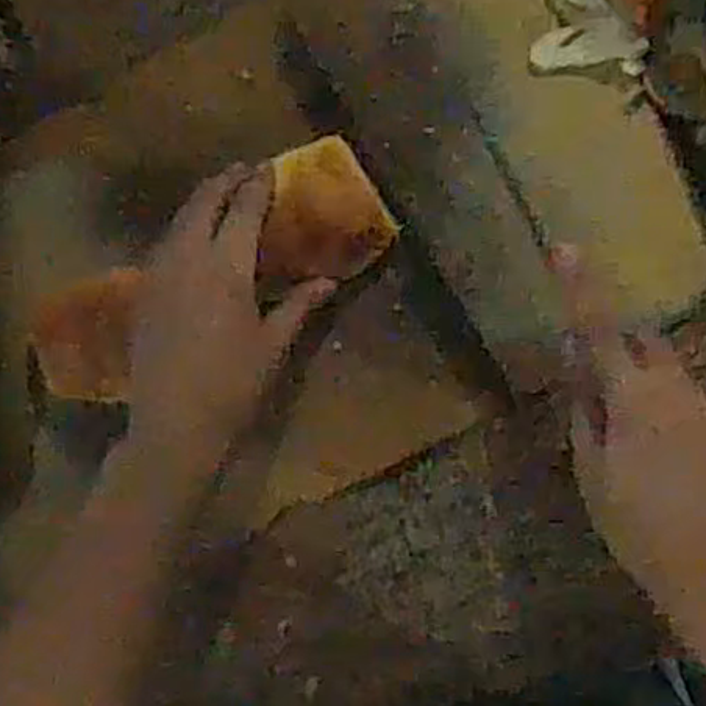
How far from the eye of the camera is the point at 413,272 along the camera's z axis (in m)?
0.590

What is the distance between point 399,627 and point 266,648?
0.263 ft

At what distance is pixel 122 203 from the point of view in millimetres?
595

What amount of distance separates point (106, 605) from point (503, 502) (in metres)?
0.240

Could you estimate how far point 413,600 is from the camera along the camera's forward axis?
0.596m

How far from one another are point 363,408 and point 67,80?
0.255 m

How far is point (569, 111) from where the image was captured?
1.906ft

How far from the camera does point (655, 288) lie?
0.579 m

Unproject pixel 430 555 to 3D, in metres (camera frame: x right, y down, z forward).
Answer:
(0.045, 0.119, 0.594)

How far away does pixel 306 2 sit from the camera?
590 millimetres

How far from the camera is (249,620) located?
59.9 cm

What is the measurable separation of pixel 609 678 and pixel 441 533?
0.399ft

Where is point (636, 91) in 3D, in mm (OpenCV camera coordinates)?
(155, -143, 571)

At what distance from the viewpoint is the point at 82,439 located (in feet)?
1.921

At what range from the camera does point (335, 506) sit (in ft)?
1.968

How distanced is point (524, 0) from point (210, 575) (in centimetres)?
37.5

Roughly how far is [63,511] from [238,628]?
12.5 centimetres

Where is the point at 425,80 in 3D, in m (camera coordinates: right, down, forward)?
(0.041, -0.154, 0.585)
